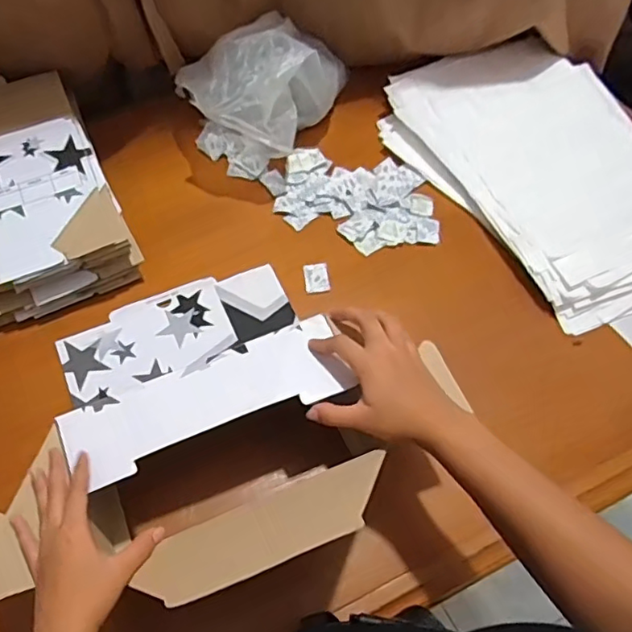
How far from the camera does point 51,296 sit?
0.649m

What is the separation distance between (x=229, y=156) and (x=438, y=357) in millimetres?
443

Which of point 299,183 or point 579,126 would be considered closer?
point 299,183

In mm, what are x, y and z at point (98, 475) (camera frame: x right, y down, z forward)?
(-193, 141, 466)

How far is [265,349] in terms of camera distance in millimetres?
545

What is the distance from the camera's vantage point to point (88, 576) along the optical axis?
38.2 centimetres

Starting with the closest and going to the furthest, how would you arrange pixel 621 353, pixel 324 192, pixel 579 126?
1. pixel 621 353
2. pixel 324 192
3. pixel 579 126

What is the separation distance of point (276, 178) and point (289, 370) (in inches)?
14.40

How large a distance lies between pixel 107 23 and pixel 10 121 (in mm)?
180

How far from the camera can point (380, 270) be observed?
760mm

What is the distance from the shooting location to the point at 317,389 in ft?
1.718

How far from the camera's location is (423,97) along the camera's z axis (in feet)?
2.848

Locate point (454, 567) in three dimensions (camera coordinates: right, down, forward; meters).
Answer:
(0.139, 0.259, 0.577)

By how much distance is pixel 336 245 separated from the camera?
76.1 centimetres

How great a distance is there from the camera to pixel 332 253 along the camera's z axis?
29.88 inches

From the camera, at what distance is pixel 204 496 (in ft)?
1.907

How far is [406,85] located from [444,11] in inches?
3.71

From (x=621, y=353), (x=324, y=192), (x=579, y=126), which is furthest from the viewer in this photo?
(x=579, y=126)

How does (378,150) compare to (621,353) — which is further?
(378,150)

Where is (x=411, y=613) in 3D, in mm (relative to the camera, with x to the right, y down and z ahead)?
(76, 245, 453)

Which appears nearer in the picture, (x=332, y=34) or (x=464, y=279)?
(x=464, y=279)

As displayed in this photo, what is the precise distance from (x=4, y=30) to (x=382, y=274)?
567 mm

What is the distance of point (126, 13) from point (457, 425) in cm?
63.4
